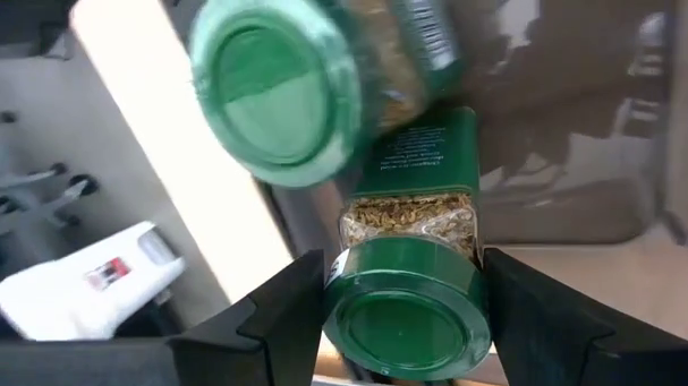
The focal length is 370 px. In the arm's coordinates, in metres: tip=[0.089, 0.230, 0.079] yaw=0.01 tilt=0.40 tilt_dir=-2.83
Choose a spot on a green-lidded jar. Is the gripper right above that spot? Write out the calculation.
Green-lidded jar: at (408, 296)
Spot straight below the gripper: (399, 271)
Offset right in the picture: about 0.008 m
Offset up in the picture: about 0.011 m (measured in the arm's xy plane; from this camera angle, the point appears below the landing spot)
Picture right, in the arm's axes = (cos(yaw), sin(yaw)) = (cos(0.01), sin(0.01)) = (1.000, 0.010)
Picture up, in the arm's axes = (-sin(yaw), cos(yaw)) = (-0.010, 1.000)
Move = offset right * picture right + offset up * picture up = 0.008 * (1.000, 0.010) + 0.011 * (-0.010, 1.000) = (0.008, 0.011) m
New position = tip + move = (0.089, 0.230) + (0.008, 0.011) = (0.097, 0.241) m
Length of the move = sqrt(0.008^2 + 0.011^2) = 0.014 m
Lined up (within 0.02 m)? 0.014 < 0.02, so yes
